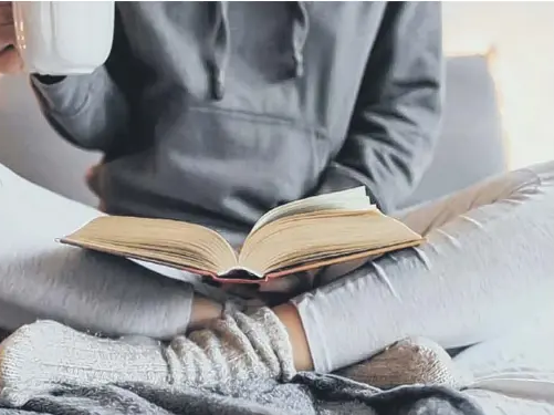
The open book, length end to end? A rough figure will do.
About 1 foot.
